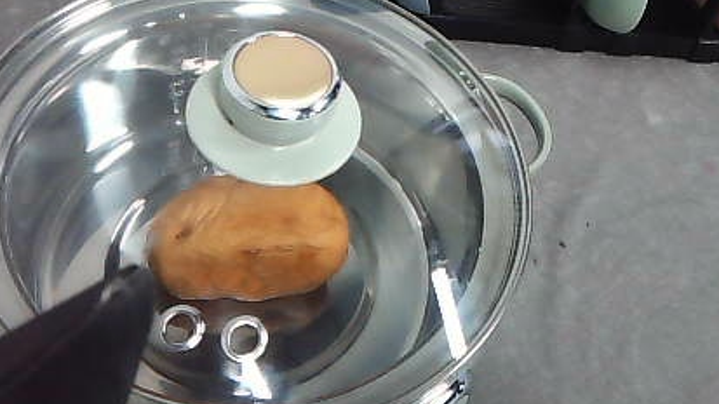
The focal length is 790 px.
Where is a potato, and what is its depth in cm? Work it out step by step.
Pixel: (232, 239)
Opposite edges: (152, 236), (347, 241)
Apparent span = √((347 − 152)² + (241 − 236)²) = 195 px
Real span ≈ 9.0 cm
Depth = focal length × real span ÷ apparent span = 790 × 9.0 ÷ 195 = 36.5 cm
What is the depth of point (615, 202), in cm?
57.0
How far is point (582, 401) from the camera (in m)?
0.461
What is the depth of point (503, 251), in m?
0.356
